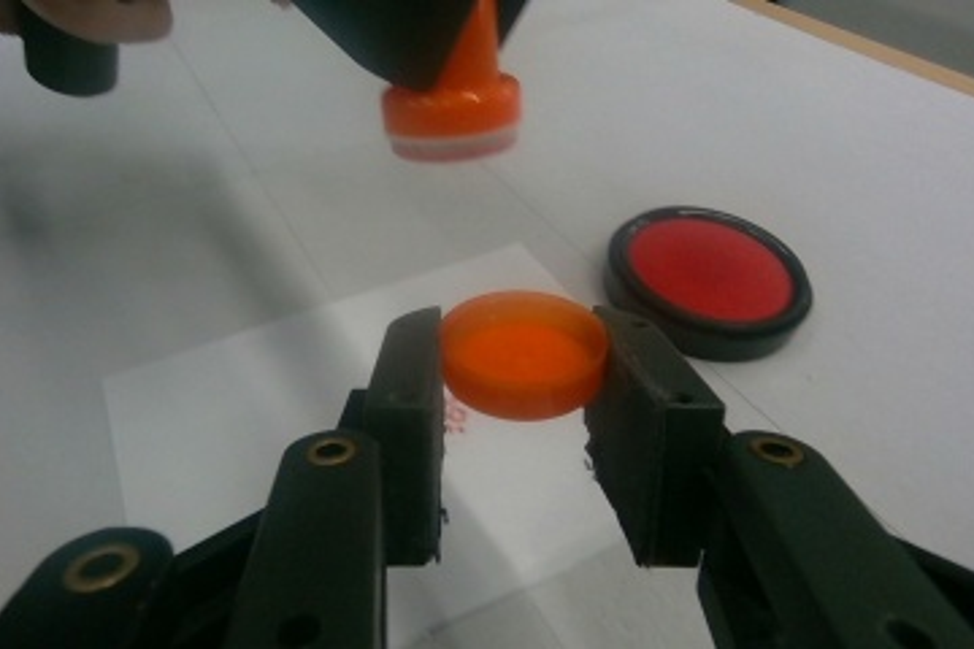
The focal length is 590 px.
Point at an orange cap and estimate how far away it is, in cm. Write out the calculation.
Location: (450, 123)
Edge pixels: (382, 106), (498, 72)
Apparent size = sqrt((498 - 382)^2 + (106 - 72)^2) = 121 px
Physical size: about 2.2 cm
Distance = focal length * physical size / apparent size = 590 * 2.2 / 121 = 10.7 cm
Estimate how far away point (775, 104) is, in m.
0.321
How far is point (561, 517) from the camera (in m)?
0.149
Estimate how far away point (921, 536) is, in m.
0.150
